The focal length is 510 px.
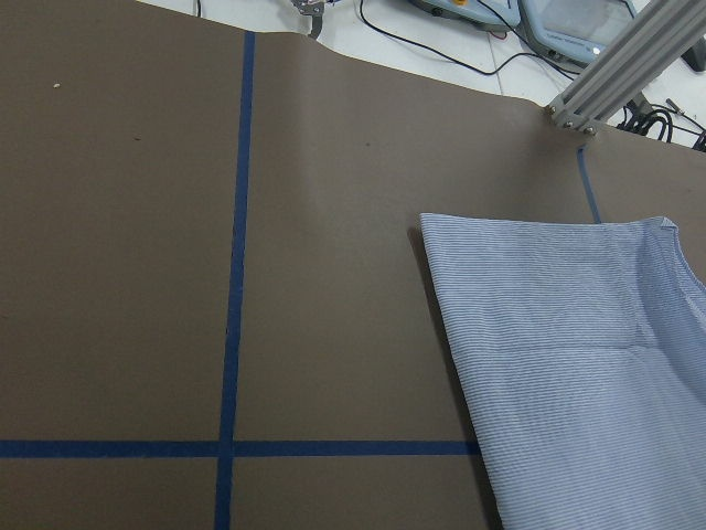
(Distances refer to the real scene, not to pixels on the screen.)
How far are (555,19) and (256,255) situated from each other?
781 mm

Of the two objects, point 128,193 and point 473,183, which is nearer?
point 128,193

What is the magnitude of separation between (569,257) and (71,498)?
473 millimetres

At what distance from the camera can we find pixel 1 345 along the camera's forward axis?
31.6cm

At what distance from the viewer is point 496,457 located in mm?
395

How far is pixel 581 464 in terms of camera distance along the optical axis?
0.420m

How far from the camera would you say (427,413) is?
0.398 metres

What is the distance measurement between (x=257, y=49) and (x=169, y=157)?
0.536 ft

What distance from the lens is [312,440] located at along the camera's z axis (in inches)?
14.08

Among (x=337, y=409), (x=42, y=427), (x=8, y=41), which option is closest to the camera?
(x=42, y=427)

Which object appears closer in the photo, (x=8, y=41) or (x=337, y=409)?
(x=337, y=409)

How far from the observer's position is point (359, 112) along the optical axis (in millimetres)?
518

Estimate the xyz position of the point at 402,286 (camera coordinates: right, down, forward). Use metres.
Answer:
(0.042, 0.016, 0.442)

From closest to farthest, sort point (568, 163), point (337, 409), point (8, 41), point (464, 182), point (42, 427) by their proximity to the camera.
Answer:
point (42, 427) < point (337, 409) < point (8, 41) < point (464, 182) < point (568, 163)

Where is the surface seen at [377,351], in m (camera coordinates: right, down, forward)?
(0.019, 0.066, 0.406)

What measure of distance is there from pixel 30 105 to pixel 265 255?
21.3cm

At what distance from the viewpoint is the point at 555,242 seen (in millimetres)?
531

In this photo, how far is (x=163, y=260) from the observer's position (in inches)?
14.86

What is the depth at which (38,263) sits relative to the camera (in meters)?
0.345

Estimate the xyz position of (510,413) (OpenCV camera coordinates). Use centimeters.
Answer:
(12.7, 11.8, 41.7)

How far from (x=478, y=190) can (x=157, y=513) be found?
402 mm

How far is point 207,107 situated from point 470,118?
288mm

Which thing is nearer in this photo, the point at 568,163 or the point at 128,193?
the point at 128,193
